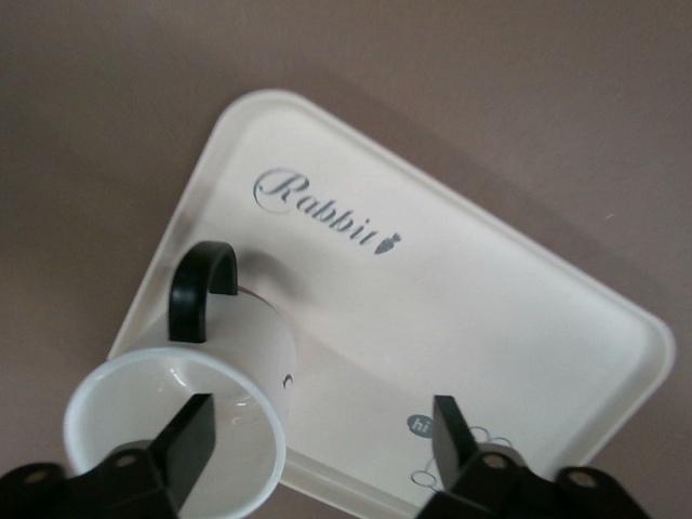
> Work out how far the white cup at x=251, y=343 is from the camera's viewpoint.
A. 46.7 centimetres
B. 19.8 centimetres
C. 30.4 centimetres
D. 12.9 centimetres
B.
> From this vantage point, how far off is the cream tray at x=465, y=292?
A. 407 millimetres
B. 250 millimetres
B.
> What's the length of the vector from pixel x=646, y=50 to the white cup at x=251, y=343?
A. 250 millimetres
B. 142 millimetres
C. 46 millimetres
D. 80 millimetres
A.
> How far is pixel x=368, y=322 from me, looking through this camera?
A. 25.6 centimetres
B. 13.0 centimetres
A.
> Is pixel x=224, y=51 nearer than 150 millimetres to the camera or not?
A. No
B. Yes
A.
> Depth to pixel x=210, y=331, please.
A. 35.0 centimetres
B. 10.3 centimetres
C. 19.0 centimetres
C.
